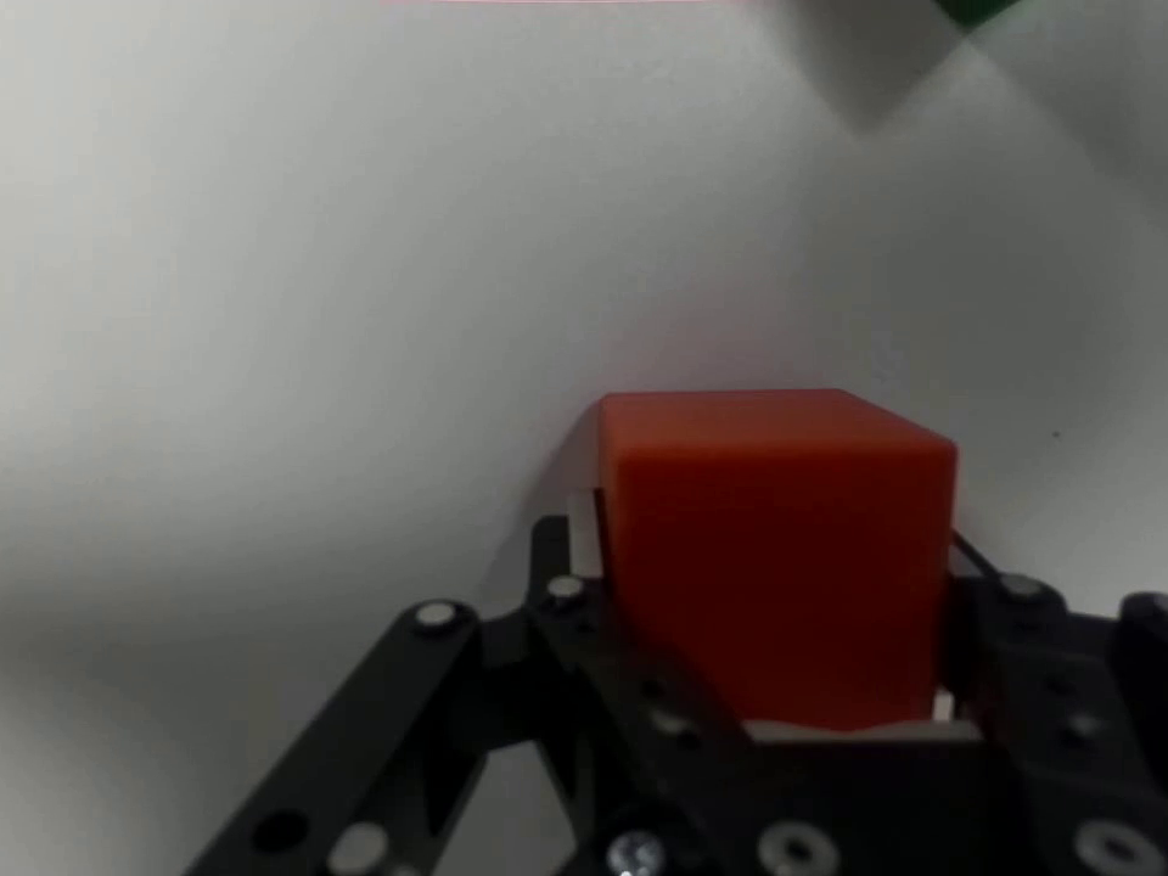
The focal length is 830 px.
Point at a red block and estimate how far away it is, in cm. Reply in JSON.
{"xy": [776, 490], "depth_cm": 12.7}
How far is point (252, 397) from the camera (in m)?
0.17
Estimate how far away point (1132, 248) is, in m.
0.17
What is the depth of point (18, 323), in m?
0.16
